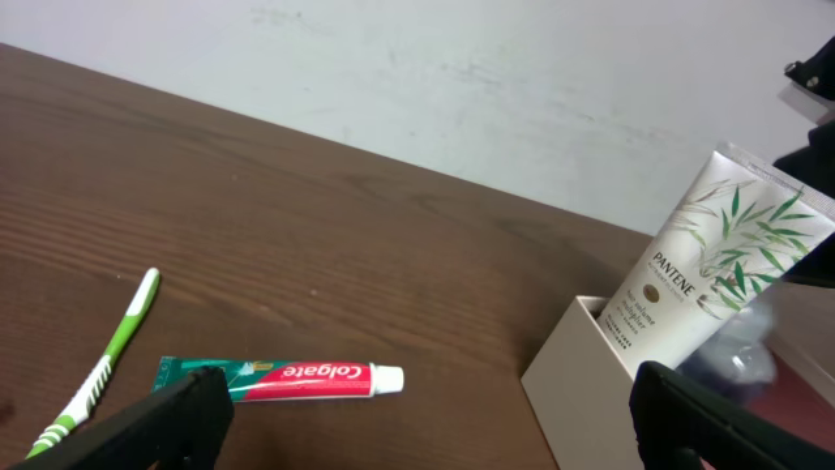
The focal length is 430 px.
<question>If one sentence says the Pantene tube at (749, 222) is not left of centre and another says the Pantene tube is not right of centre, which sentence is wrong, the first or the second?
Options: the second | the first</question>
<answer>the second</answer>
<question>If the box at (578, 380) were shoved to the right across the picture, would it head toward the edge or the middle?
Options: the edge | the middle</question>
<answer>the edge</answer>
